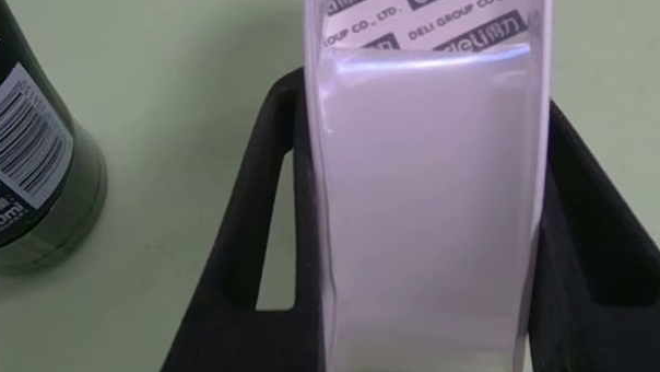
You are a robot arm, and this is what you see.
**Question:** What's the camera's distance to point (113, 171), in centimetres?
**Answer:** About 20.9 cm

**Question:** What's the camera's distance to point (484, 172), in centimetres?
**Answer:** About 12.8 cm

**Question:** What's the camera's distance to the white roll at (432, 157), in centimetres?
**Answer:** About 12.9 cm

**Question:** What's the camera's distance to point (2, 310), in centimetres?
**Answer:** About 19.8 cm

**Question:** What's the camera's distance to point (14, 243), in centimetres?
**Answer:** About 17.8 cm

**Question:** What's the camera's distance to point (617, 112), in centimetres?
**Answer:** About 20.1 cm

